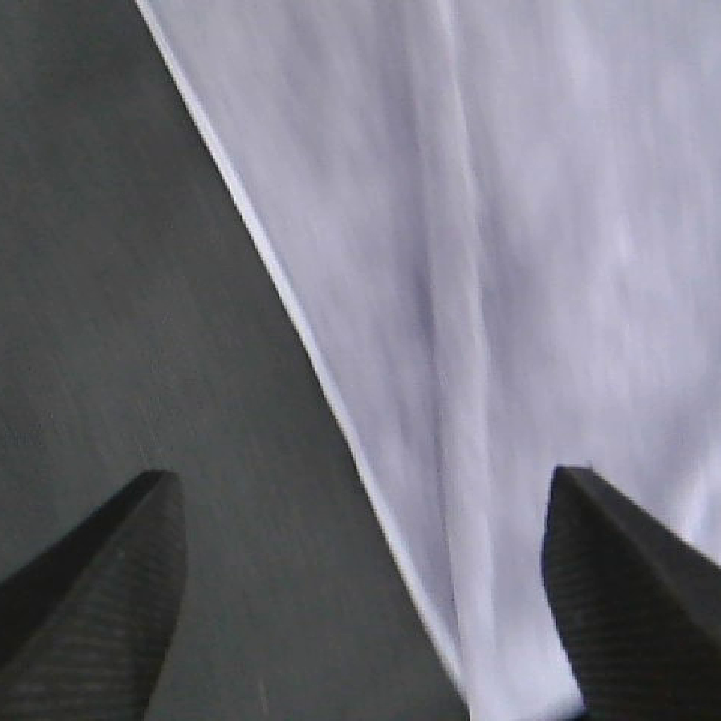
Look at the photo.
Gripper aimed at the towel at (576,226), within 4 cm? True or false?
false
